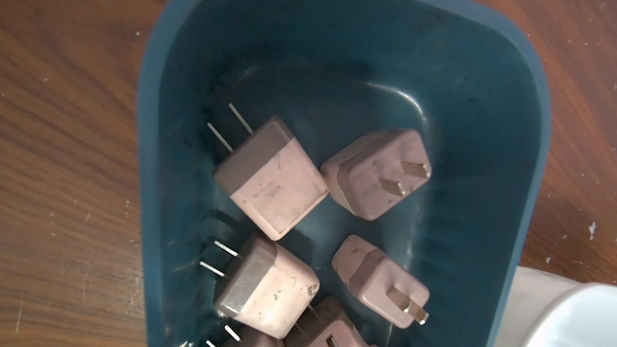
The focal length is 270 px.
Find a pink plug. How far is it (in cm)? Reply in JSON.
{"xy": [379, 282], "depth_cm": 13.5}
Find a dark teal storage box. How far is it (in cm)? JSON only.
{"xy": [329, 43], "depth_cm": 12.4}
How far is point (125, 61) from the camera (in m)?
0.124
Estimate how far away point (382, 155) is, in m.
0.119
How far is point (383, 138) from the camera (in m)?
0.126
